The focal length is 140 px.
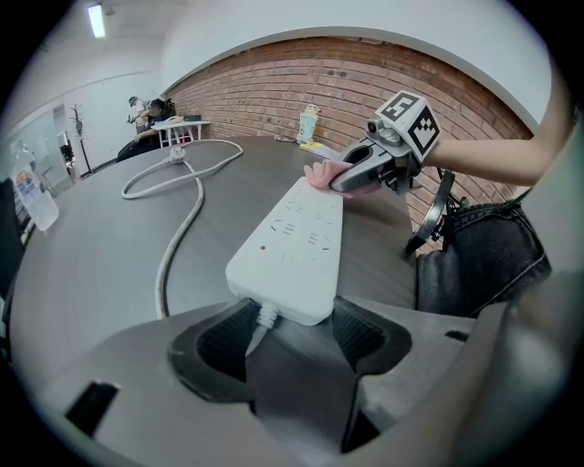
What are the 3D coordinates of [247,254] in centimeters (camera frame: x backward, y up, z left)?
(-10.6, -1.9, 3.5)

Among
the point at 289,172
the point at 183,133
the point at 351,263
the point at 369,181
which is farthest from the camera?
the point at 183,133

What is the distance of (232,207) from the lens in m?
0.190

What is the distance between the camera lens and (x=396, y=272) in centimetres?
16.4

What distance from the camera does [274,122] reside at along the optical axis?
85.7 centimetres

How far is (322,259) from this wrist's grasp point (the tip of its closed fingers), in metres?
0.035

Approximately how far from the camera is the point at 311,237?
135 mm

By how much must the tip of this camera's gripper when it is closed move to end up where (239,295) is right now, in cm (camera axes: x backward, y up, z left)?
(-0.2, -0.3, 5.5)

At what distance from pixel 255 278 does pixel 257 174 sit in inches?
10.05

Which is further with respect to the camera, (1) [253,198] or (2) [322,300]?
(1) [253,198]

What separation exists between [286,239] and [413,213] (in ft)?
2.731

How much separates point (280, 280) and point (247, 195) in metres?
0.169

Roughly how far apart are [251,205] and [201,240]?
9.0 cm

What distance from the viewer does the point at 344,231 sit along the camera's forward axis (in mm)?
204

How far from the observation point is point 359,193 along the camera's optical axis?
0.229 metres

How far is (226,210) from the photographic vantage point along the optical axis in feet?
0.602

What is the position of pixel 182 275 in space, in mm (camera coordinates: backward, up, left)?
(-106, -42, 102)

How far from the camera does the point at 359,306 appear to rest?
0.215 feet

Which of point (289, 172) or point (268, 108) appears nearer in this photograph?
point (289, 172)

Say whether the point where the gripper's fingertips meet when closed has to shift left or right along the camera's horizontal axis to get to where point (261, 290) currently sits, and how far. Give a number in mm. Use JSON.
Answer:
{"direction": "left", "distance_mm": 30}

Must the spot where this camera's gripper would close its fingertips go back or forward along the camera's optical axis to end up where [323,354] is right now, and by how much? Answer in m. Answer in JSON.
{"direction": "back", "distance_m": 0.024}

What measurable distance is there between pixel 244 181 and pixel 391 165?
260mm

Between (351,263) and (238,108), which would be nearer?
(351,263)

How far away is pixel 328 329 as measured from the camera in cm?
10.1

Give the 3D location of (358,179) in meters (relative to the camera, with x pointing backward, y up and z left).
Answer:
(-0.193, 0.080, -0.102)

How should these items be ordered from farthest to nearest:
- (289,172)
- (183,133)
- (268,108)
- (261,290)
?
1. (183,133)
2. (268,108)
3. (289,172)
4. (261,290)

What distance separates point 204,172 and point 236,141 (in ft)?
1.237
